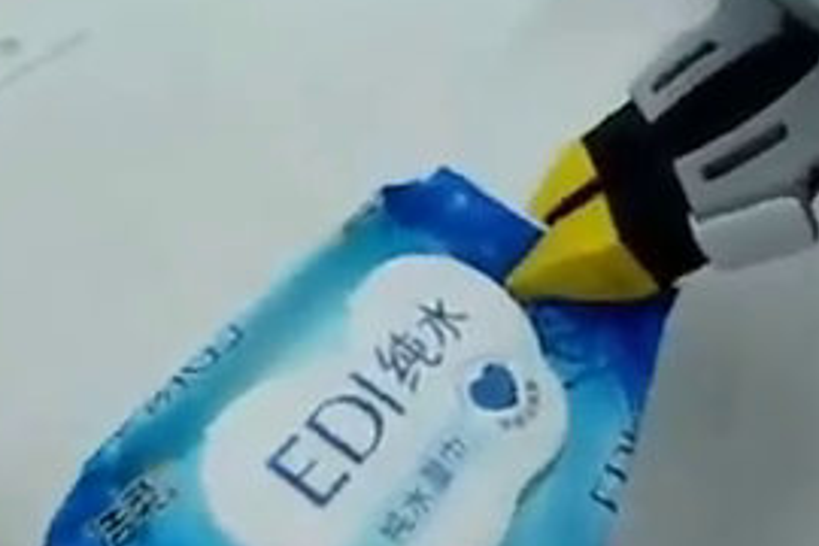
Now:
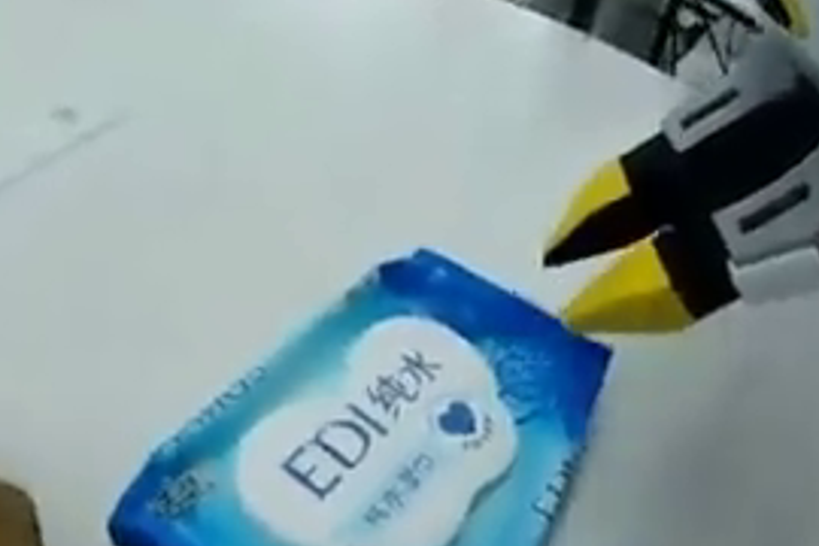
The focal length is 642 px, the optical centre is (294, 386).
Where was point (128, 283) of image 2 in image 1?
[77, 231]
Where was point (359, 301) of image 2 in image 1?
[360, 236]
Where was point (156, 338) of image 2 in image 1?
[110, 295]
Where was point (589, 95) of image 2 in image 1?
[592, 2]
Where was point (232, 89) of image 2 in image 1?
[197, 2]
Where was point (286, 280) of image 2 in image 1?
[267, 213]
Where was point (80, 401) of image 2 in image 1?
[22, 382]
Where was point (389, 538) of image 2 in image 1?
out of view
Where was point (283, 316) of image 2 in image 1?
[265, 258]
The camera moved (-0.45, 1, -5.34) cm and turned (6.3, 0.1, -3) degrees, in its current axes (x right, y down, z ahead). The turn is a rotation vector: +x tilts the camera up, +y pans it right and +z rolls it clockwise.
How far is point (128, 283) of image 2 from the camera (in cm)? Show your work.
Match in image 1: (77, 231)
Lens distortion: too large to triangulate
Depth ≈ 30.0 cm
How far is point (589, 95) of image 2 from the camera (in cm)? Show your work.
Match in image 1: (592, 2)
Lens distortion: too large to triangulate
Depth ≈ 45.9 cm
